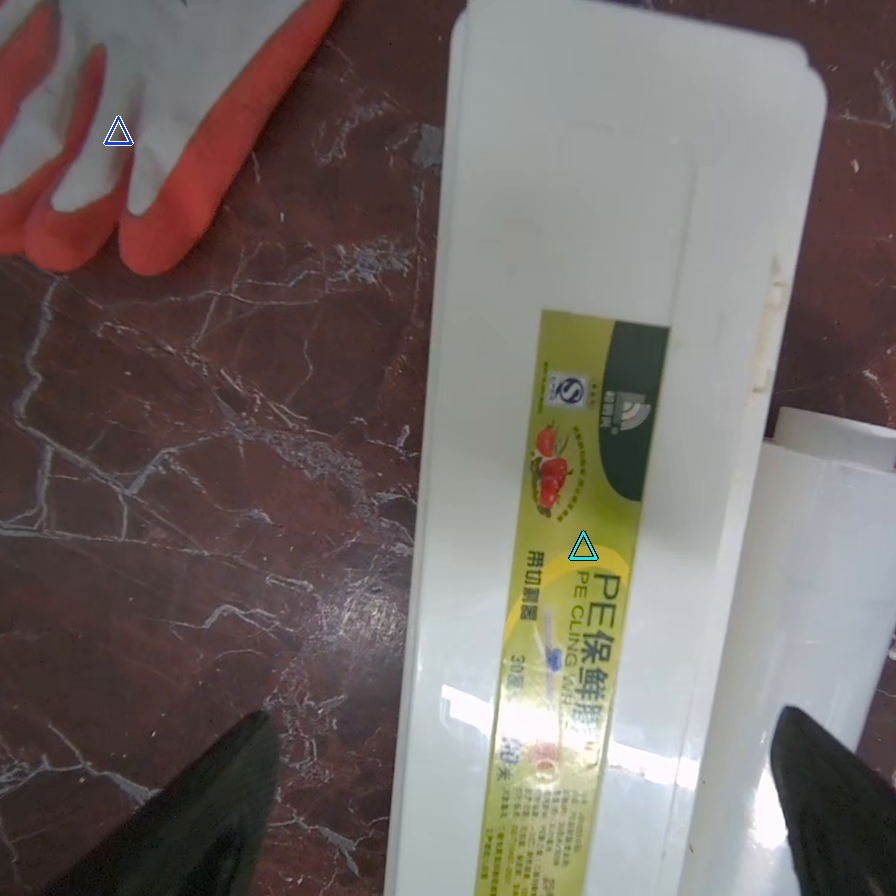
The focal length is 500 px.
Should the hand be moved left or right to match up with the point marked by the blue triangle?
left
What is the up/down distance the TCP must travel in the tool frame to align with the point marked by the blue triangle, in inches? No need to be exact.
4 in up
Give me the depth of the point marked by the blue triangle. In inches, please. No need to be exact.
6 in
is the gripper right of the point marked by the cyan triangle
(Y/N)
N
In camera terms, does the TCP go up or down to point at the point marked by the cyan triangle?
up
